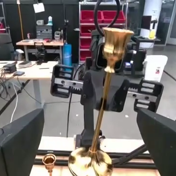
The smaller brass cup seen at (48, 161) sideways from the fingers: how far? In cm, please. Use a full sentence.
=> The left-right offset of the smaller brass cup seen at (48, 161) with respect to the end effector is 8.4 centimetres to the left.
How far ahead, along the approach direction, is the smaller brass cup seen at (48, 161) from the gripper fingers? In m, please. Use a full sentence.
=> Ignoring sideways offset, the smaller brass cup seen at (48, 161) is ahead of the fingertips along the gripper's pointing direction by 0.216 metres.
